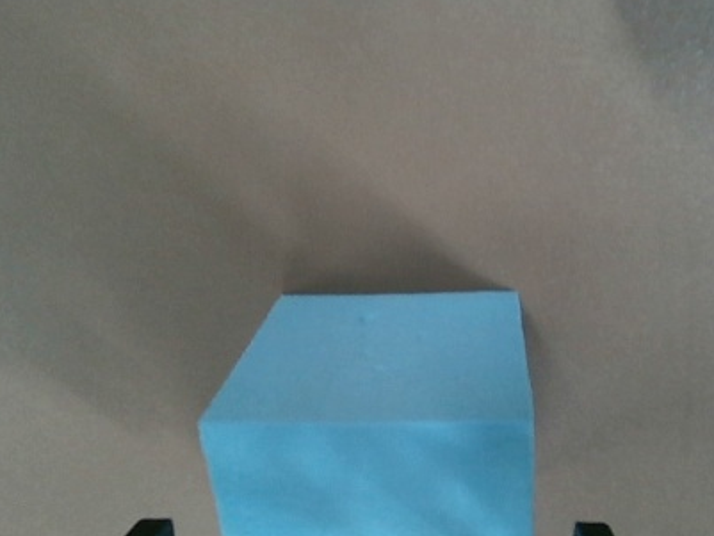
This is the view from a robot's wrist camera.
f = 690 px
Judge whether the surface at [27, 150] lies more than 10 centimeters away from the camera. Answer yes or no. Yes.
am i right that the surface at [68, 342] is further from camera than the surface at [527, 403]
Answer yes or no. Yes.
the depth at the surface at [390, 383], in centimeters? 12.9 centimeters.
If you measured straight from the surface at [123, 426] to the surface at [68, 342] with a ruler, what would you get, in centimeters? 2.9 centimeters.
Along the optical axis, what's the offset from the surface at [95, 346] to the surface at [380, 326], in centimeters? -3.9 centimeters.
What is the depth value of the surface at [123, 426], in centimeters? 20.2 centimeters.
